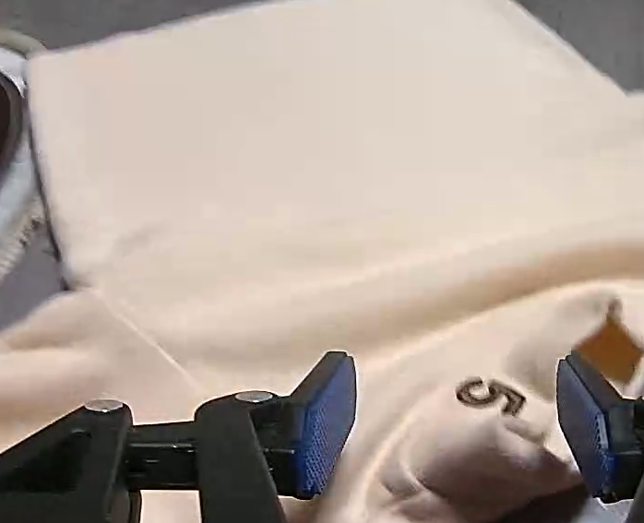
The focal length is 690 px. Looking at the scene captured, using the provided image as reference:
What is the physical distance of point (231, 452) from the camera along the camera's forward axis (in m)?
0.090

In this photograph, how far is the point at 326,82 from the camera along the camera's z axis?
1.089 feet

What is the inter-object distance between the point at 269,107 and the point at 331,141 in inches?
1.60

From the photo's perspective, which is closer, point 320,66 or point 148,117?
point 148,117

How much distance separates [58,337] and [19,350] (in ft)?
0.047

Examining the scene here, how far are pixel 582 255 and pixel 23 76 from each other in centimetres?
32.2

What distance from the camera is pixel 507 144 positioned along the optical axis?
29.4 cm

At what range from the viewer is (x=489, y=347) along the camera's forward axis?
0.216 meters

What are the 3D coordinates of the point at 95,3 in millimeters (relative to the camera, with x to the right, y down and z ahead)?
(-160, -168, 423)

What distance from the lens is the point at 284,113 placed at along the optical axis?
0.313 m

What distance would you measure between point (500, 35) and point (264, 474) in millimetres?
337

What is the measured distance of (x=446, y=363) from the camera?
0.213 metres

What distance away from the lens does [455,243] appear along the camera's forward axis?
24.6 cm

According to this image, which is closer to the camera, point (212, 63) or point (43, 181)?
point (43, 181)

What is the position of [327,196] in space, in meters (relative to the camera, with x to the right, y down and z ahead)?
(0.002, -0.026, 0.270)

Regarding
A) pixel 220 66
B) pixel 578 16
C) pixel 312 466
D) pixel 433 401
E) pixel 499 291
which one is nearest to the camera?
pixel 312 466

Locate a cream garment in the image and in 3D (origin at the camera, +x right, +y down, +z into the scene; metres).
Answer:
(362, 154), at (0.017, -0.046, 0.290)

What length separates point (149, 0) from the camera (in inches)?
16.50
